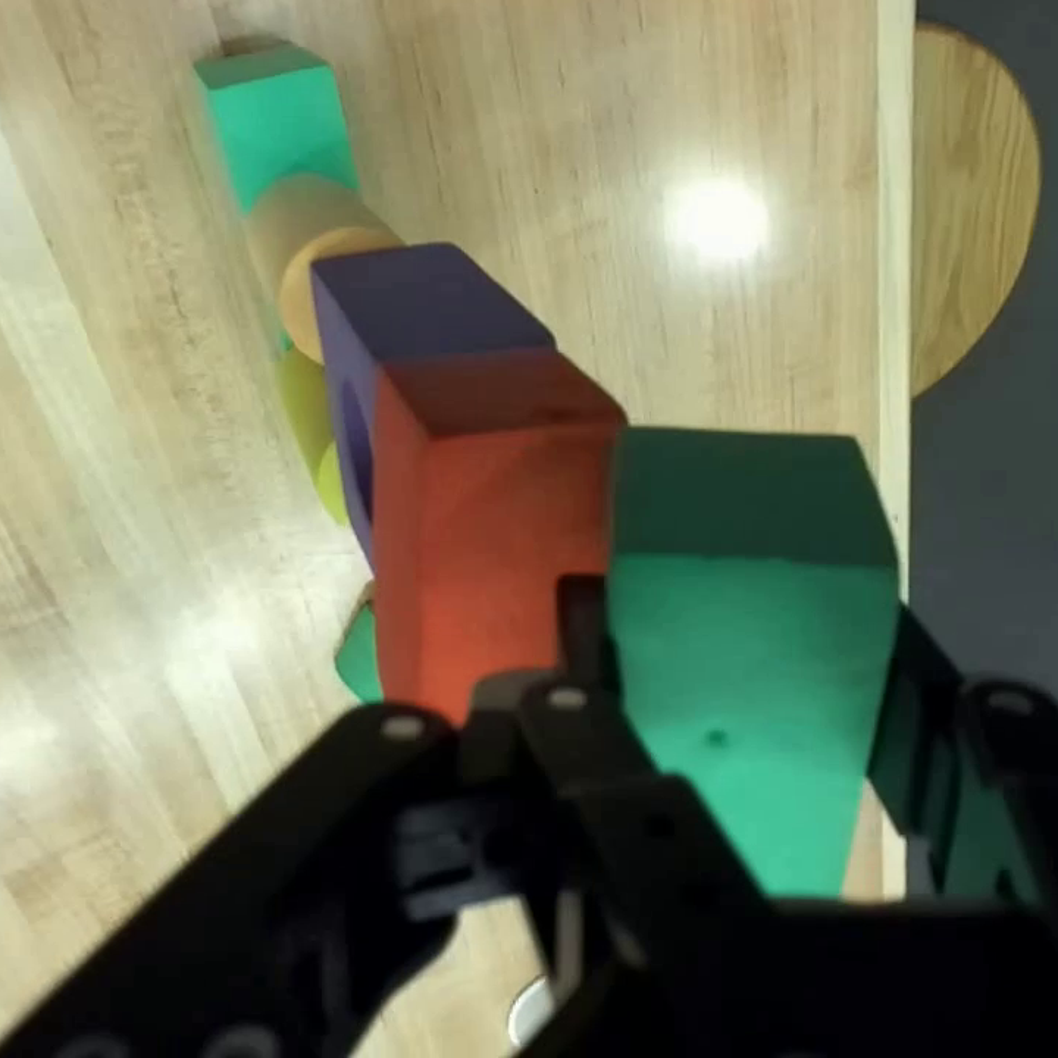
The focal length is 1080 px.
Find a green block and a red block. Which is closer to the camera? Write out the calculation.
Green block: pixel (275, 108), depth ≈ 32.0 cm
Red block: pixel (497, 423), depth ≈ 17.9 cm
Depths: 17.9 < 32.0
Closer to the camera: red block
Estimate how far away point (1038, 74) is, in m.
1.70
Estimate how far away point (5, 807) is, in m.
0.49
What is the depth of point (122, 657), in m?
0.47
